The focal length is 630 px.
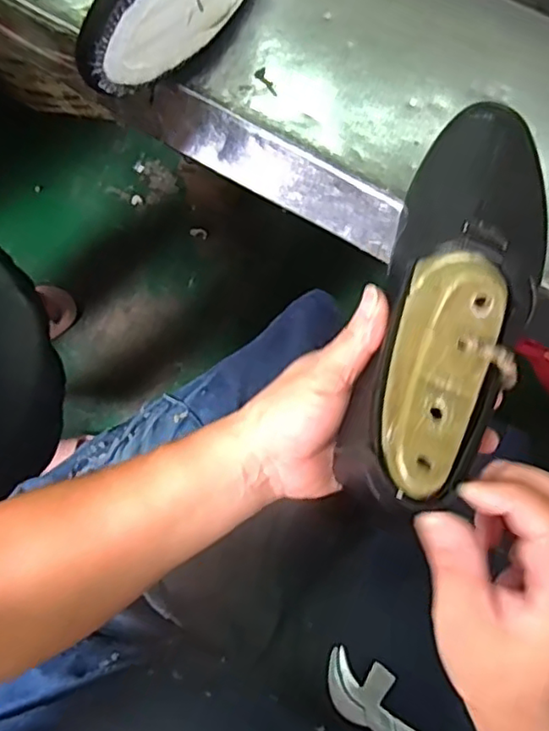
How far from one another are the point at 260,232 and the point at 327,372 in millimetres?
859

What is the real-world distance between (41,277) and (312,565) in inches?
34.04

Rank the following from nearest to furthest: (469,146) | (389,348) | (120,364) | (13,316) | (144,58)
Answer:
(389,348) → (469,146) → (144,58) → (13,316) → (120,364)

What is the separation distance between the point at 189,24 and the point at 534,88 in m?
0.269

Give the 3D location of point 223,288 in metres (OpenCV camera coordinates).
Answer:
(-0.096, -0.146, 1.172)

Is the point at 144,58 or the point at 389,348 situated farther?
the point at 144,58

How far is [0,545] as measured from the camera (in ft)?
1.152

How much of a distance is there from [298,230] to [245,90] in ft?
2.142

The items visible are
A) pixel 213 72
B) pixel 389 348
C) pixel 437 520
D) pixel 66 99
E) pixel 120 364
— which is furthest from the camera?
pixel 66 99

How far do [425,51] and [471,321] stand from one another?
0.936ft

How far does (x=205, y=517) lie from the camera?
1.218 ft

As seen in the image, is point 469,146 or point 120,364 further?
point 120,364

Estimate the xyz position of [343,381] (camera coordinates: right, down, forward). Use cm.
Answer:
(3.8, 0.8, 34.9)

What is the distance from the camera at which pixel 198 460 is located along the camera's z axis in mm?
370

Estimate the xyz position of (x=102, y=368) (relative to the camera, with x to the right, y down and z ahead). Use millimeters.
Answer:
(-311, 5, 1139)

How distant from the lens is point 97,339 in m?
1.152

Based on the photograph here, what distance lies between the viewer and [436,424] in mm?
307

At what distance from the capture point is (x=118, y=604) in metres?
0.376

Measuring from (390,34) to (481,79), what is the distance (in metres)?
0.082

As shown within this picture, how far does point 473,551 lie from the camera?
291 millimetres

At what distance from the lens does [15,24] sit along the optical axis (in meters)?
0.524

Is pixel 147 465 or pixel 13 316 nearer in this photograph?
pixel 147 465

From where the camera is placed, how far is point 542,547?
0.280 meters
